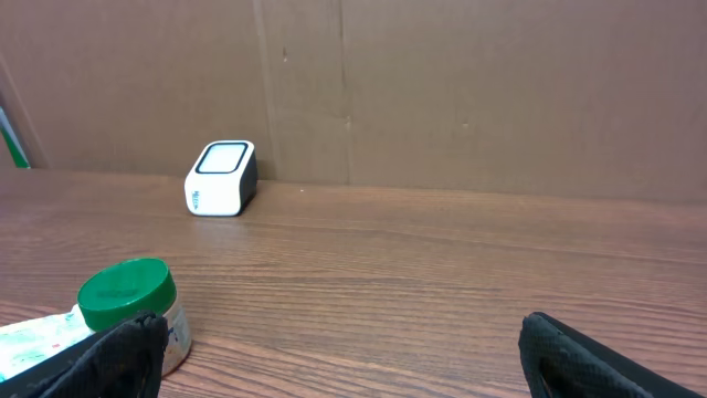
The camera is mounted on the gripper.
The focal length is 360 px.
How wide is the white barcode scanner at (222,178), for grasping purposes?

Around 109 mm

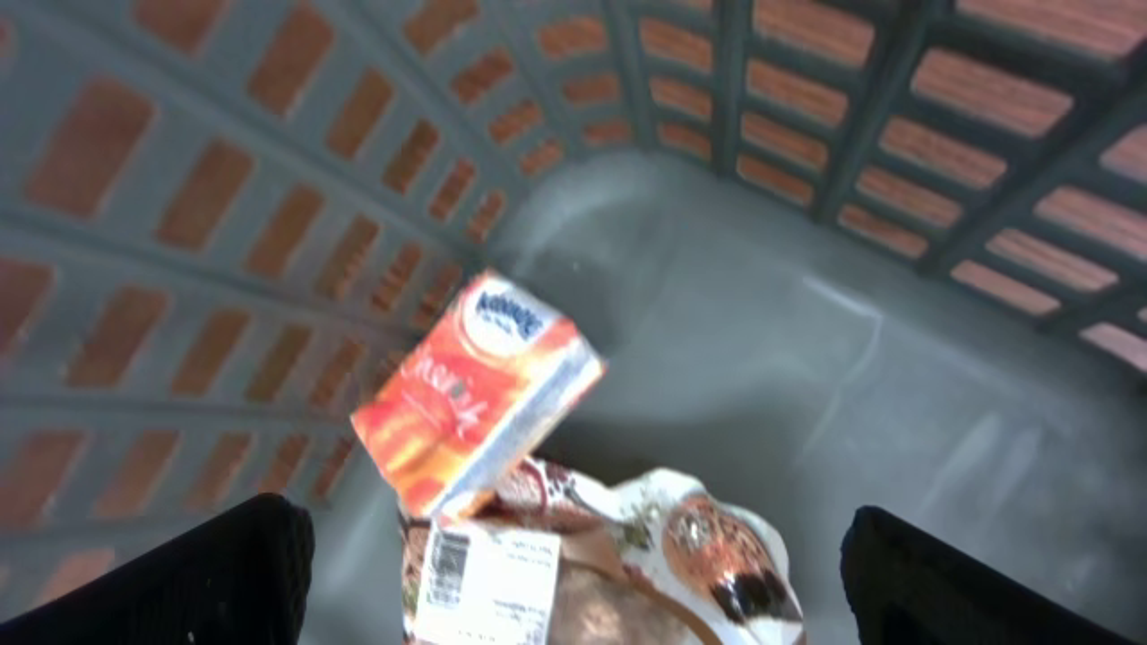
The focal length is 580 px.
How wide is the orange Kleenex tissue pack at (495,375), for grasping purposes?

Around 52 mm

